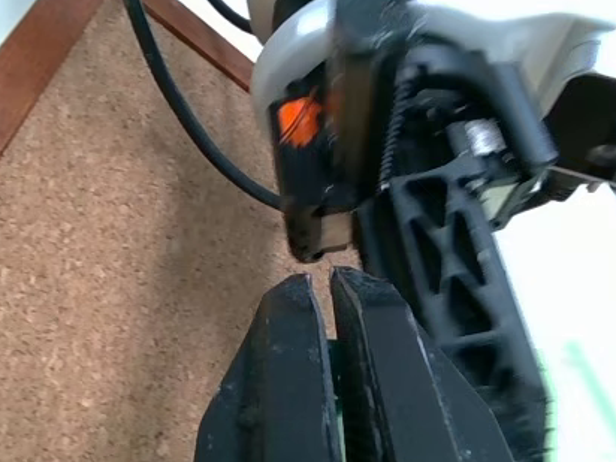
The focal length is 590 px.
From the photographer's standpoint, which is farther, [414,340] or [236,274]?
[236,274]

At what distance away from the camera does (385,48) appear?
0.310 feet

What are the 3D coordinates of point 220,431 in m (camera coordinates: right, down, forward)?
(-0.010, 0.023, 0.066)

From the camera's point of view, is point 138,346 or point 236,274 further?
point 236,274

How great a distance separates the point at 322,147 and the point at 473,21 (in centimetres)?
4.1

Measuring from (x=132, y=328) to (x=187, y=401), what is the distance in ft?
0.09

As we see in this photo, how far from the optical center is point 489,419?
68 millimetres

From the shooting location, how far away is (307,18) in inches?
5.11

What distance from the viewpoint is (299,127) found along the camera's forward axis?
0.12 meters

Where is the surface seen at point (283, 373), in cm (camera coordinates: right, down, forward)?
(-0.3, 1.7, 6.9)

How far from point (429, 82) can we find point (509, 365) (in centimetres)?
5.7

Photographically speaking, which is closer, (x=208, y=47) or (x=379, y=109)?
(x=379, y=109)

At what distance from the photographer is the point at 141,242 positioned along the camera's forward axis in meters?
0.18

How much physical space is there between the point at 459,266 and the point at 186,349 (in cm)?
9.7

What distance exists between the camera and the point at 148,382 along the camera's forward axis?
16.1 centimetres

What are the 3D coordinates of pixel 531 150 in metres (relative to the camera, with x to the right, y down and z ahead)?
(0.042, -0.015, 0.113)

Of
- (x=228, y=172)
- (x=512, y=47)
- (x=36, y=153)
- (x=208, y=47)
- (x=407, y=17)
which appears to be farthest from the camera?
(x=208, y=47)

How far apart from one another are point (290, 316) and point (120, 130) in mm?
134

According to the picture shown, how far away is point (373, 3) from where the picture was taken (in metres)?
0.10

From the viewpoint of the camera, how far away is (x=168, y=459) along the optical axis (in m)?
0.16

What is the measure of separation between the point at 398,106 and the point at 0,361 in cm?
10.8

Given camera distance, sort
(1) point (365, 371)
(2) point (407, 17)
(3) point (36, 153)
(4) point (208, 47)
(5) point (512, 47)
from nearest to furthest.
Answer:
(1) point (365, 371)
(2) point (407, 17)
(5) point (512, 47)
(3) point (36, 153)
(4) point (208, 47)

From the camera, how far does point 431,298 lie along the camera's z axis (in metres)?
0.10
